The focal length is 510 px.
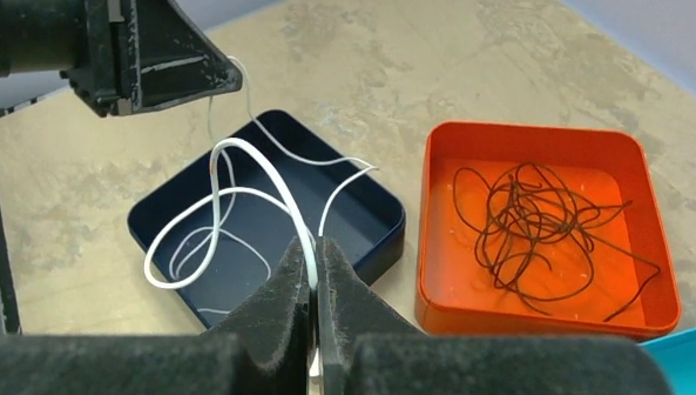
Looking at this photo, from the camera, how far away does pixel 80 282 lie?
46.9 centimetres

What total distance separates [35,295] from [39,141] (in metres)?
0.20

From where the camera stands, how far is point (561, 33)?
0.62 m

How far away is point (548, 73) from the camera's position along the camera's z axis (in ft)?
1.93

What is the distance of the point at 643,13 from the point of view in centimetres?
58.0

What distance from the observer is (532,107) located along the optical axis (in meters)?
0.56

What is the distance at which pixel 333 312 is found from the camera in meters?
0.09

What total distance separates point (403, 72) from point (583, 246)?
27.5 centimetres

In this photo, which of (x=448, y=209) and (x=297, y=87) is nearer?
(x=448, y=209)

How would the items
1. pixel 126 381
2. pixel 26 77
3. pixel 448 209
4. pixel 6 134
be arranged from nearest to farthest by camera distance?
1. pixel 126 381
2. pixel 448 209
3. pixel 6 134
4. pixel 26 77

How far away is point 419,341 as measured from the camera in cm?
3.4

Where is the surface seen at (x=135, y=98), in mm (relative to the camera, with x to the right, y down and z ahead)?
(-113, -53, 263)

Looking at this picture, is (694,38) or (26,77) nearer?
(694,38)

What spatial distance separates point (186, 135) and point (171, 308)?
0.20 m

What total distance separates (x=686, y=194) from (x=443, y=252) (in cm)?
23.8

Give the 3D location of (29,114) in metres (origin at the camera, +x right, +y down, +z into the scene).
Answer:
(-0.390, -0.101, 0.599)

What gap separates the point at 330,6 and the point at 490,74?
23.5 centimetres

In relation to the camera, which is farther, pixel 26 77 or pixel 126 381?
pixel 26 77

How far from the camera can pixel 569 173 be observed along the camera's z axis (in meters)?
0.51

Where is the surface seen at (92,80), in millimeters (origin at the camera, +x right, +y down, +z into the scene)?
(-123, -56, 236)

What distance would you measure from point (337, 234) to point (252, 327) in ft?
1.32

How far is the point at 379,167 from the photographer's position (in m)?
0.53

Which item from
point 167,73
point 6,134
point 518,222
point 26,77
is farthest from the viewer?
point 26,77
